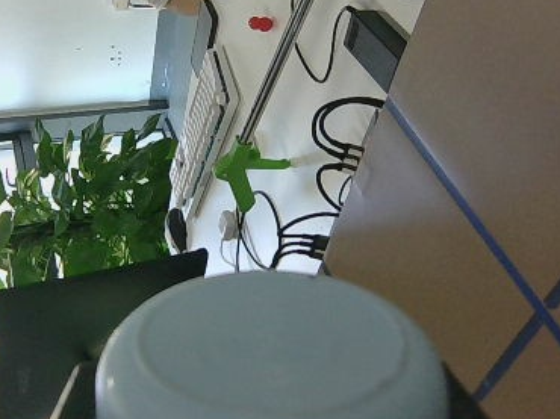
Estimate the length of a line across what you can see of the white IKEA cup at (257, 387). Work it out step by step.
True span: about 5.5 cm
Edge pixels: (97, 387), (445, 387)
Span in the image = 445 - 97 = 348 px
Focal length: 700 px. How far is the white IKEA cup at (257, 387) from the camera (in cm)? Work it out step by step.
Distance = focal length * true span / span in the image = 700 * 5.5 / 348 = 11.1 cm
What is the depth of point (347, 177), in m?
0.832
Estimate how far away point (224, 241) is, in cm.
134.9
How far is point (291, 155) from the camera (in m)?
1.038
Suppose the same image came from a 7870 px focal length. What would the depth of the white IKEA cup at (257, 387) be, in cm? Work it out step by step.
Distance = focal length * true span / span in the image = 7870 * 5.5 / 348 = 124.4 cm
